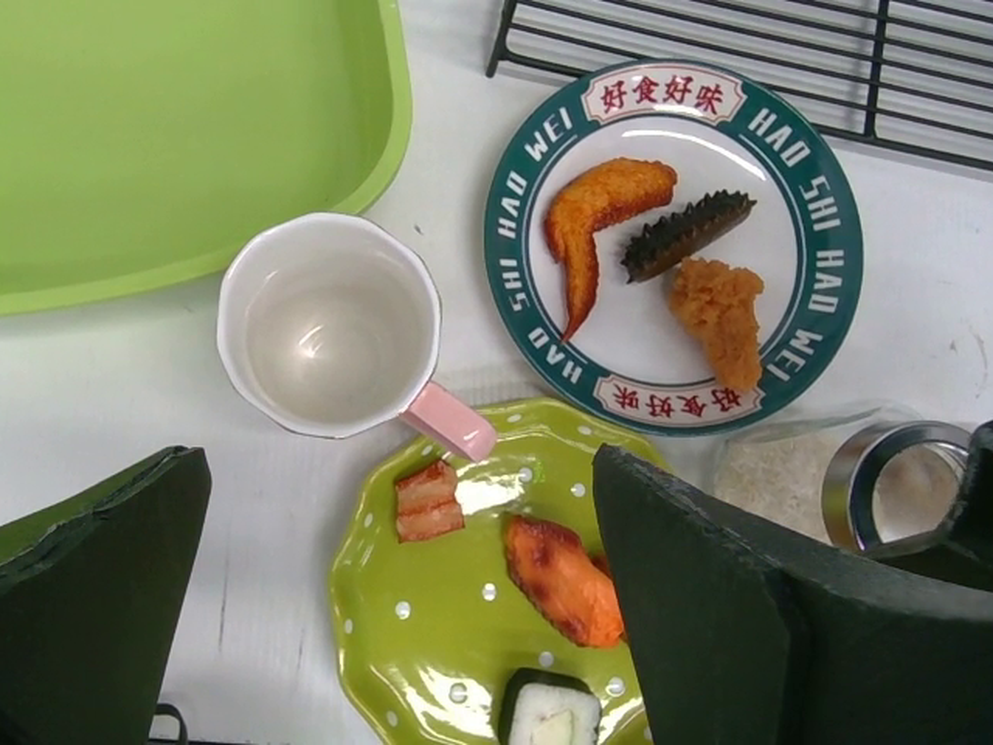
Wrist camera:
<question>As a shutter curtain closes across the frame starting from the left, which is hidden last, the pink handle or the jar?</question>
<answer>the jar</answer>
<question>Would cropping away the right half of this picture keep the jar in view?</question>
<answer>no</answer>
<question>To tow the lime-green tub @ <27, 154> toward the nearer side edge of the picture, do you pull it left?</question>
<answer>yes</answer>
